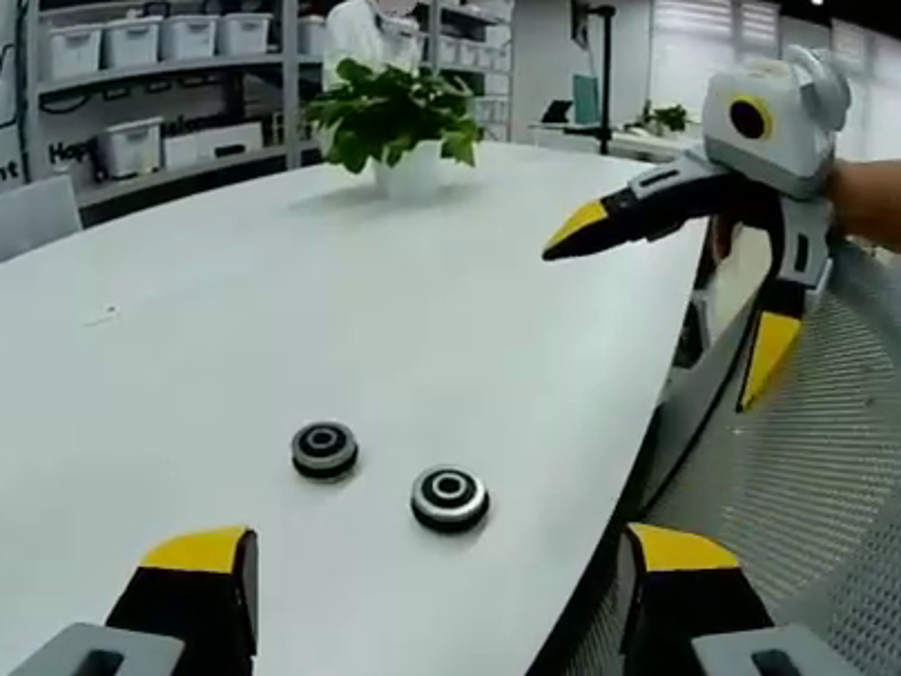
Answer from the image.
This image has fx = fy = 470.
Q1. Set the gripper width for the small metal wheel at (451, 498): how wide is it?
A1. Around 4.3 cm.

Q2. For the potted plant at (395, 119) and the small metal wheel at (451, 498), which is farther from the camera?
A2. The potted plant.

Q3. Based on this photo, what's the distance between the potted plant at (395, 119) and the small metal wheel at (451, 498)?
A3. Around 79.2 cm.

